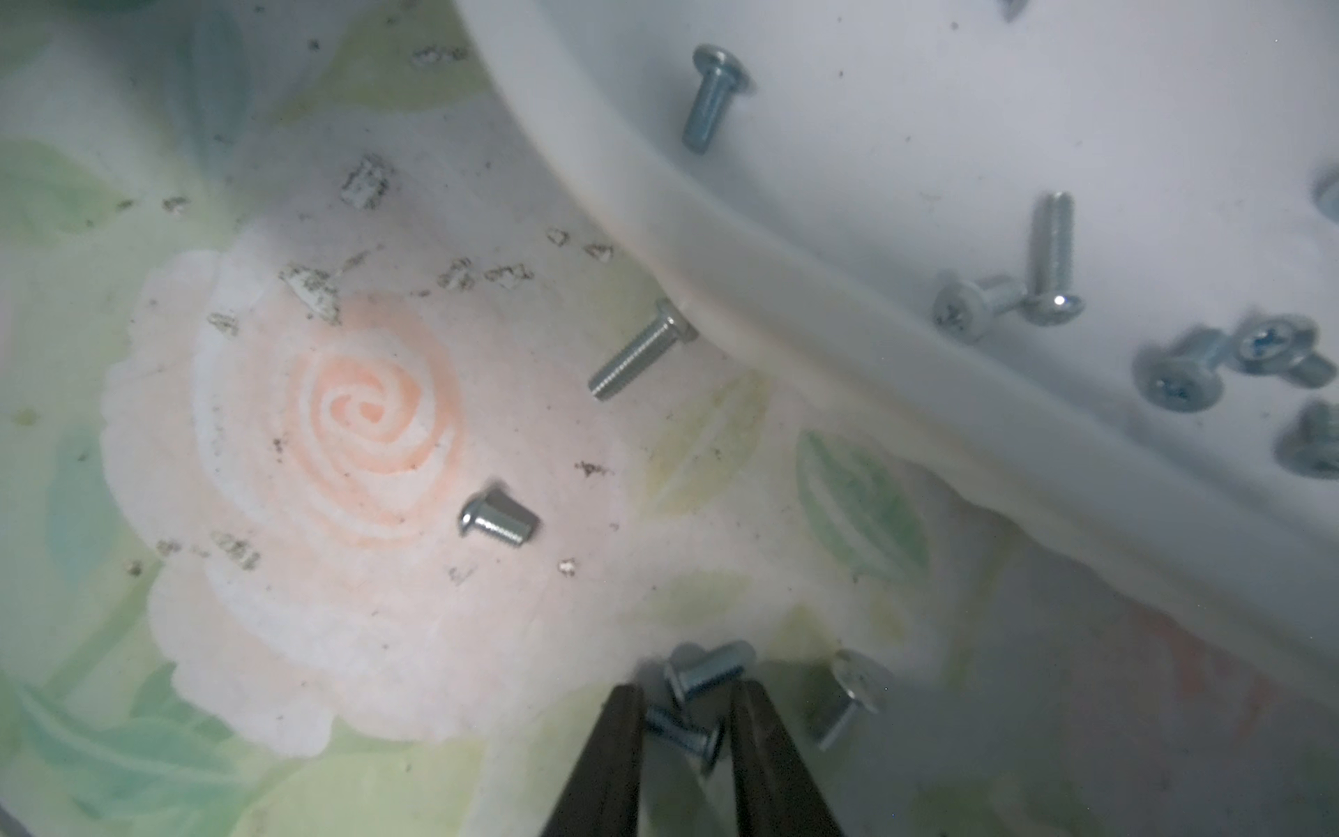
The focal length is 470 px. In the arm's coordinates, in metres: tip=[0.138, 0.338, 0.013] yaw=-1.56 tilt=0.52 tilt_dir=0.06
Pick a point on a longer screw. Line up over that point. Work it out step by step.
Longer screw: pixel (642, 351)
Spot straight below the gripper: (677, 694)
Offset right in the image ~ -0.008 m
Offset up in the image ~ 0.066 m
Image right, in the arm's axes = (cos(yaw), sin(yaw)) = (cos(-1.56), sin(-1.56)) = (0.011, -1.000)
Image up, in the arm's axes = (-sin(yaw), cos(yaw)) = (1.000, 0.011)
Move = offset right * image right + offset up * image up = -0.008 * (0.011, -1.000) + 0.066 * (1.000, 0.011) = (0.066, 0.009) m
New position = tip + move = (0.138, 0.338) + (0.066, 0.009) = (0.204, 0.347) m
Length of the move = sqrt(0.066**2 + 0.009**2) = 0.067 m
Lined up already (within 0.02 m)? 0.067 >= 0.02, so no
